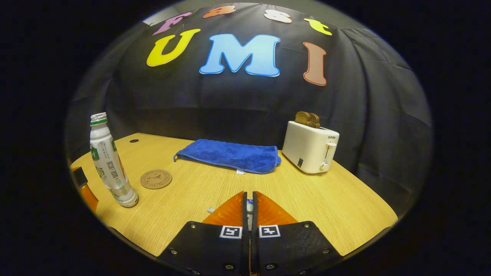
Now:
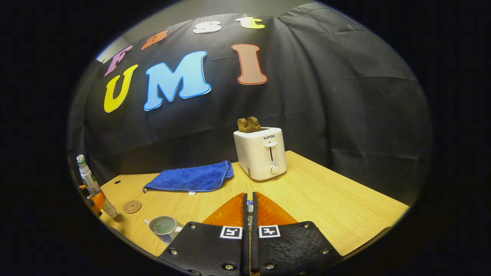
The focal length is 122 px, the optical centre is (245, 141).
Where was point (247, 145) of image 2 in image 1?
[311, 138]
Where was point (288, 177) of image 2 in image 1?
[329, 176]
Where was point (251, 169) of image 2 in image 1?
[304, 161]
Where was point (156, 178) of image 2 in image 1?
[191, 146]
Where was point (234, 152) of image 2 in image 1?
[278, 140]
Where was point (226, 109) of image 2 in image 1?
[286, 97]
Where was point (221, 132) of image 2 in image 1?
[273, 117]
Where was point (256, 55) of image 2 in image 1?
[322, 58]
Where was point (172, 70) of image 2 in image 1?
[242, 44]
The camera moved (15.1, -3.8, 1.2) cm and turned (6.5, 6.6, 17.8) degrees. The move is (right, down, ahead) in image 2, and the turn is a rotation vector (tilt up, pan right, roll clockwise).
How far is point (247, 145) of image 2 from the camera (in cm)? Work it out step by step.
In image 1: (311, 138)
Lens distortion: too large to triangulate
Depth by eye ≈ 34.4 cm
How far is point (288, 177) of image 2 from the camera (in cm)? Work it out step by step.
In image 1: (329, 176)
Lens distortion: too large to triangulate
Depth by eye ≈ 34.0 cm
